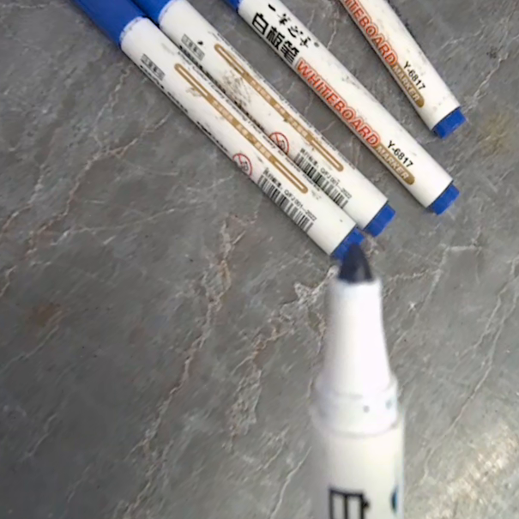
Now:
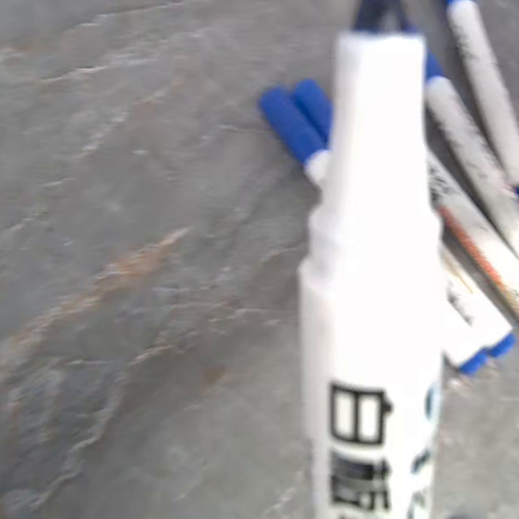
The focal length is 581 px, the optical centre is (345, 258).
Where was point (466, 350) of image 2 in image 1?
[337, 232]
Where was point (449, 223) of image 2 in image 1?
[312, 83]
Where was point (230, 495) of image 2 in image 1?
[84, 442]
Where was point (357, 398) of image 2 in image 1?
moved
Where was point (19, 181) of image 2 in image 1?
out of view
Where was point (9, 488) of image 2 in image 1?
out of view
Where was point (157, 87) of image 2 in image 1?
out of view
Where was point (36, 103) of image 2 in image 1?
out of view
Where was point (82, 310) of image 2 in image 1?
out of view
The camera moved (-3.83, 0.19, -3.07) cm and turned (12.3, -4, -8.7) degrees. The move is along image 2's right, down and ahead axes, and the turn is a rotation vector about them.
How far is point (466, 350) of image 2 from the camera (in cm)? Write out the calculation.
In image 1: (337, 232)
Lens distortion: small, but non-square pixels can throw off triangulation
Depth by eye: about 22.5 cm
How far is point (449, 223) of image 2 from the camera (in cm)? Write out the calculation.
In image 1: (312, 83)
Lens distortion: small, but non-square pixels can throw off triangulation
Depth by eye: about 25.1 cm
